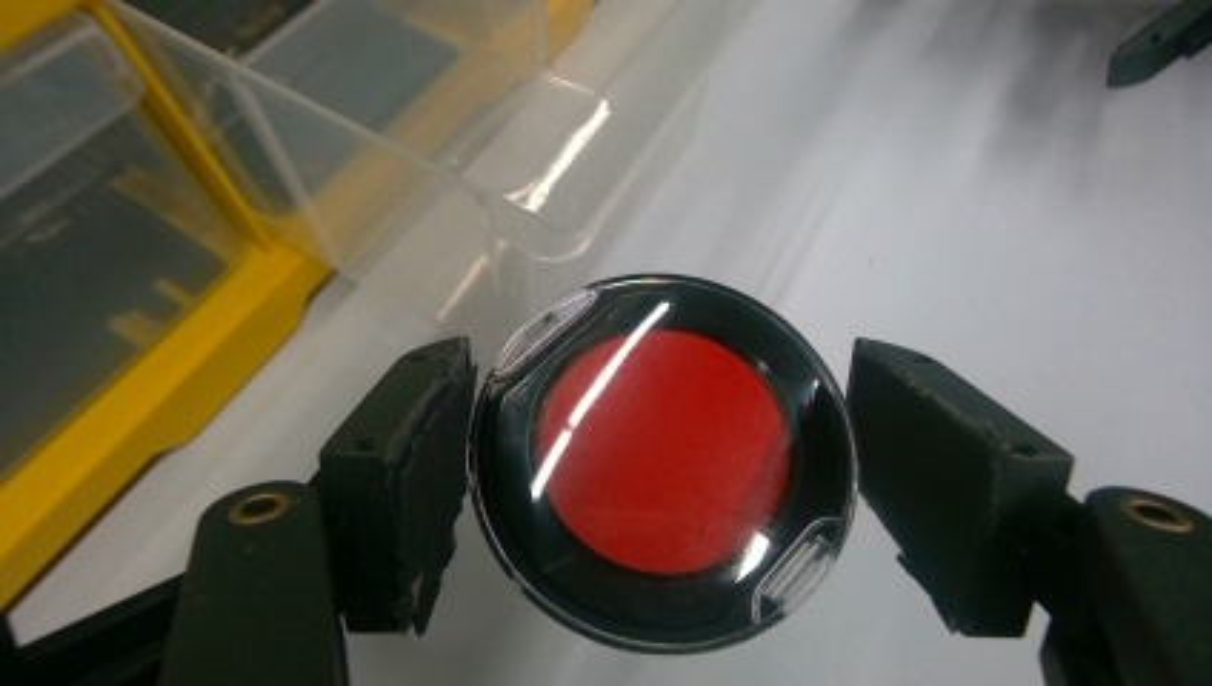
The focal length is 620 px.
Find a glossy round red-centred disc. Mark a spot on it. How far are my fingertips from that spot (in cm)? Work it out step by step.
Where the fingertips would meet: at (659, 384), depth ≈ 11.4 cm
Glossy round red-centred disc: at (661, 427), depth ≈ 8.7 cm
Forward = object depth − fingertip depth = 8.7 − 11.4 = -2.7 cm
Right of the fingertips ≈ -0.2 cm
Down from the fingertips ≈ 0.4 cm
Total distance = √(forward² + right² + down²) = √((-2.7)² + (-0.2)² + 0.4²) = 2.7 cm
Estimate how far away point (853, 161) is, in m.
0.264
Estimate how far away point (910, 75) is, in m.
0.293
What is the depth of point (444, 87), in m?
0.215
